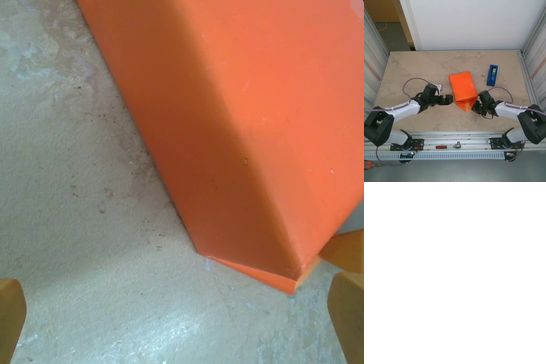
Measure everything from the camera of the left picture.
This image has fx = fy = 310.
Is the surface at (341, 180) located more distant from the camera compared to the surface at (363, 85)? Answer yes or no.
no
Can you tell me whether the surface at (53, 69) or the surface at (241, 285) is closer to the camera?
the surface at (53, 69)
Quick one: depth of the paper @ (260, 108)?
12.3 cm
How far does the camera sit from the surface at (103, 243)?
15.3 cm
How far is the surface at (261, 275) from where the picture was taken?
19.9 cm
distance from the paper @ (260, 108) to the surface at (261, 275)?
11.9 cm
Distance of the surface at (183, 110) from the lens?
13.2 cm
